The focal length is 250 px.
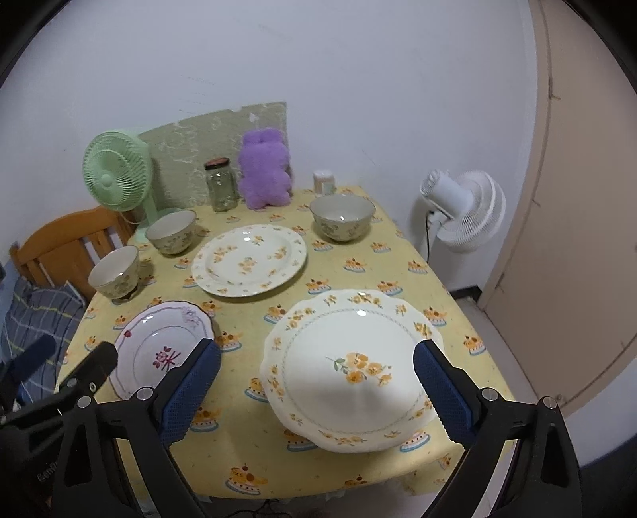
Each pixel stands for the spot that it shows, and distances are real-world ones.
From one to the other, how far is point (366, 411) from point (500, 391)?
0.18 metres

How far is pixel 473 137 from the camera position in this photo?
2.220 feet

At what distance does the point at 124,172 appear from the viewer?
37.7 cm

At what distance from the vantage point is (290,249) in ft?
1.41

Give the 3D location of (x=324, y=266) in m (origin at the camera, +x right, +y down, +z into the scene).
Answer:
(0.014, -0.012, 0.430)

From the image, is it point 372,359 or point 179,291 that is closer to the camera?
point 372,359

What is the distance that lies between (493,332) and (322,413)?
1312 millimetres

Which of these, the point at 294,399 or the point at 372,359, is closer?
the point at 294,399

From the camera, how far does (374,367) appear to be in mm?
270

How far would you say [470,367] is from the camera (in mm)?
259

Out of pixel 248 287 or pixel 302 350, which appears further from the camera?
pixel 248 287

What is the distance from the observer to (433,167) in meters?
0.74

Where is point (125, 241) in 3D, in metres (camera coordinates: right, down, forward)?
(-0.657, -0.109, 0.651)

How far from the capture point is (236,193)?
2.080 ft

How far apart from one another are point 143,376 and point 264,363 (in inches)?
7.27

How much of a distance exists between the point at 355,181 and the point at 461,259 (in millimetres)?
719

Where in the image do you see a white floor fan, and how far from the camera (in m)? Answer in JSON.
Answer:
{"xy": [462, 211], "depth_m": 0.631}

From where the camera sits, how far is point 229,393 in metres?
0.25
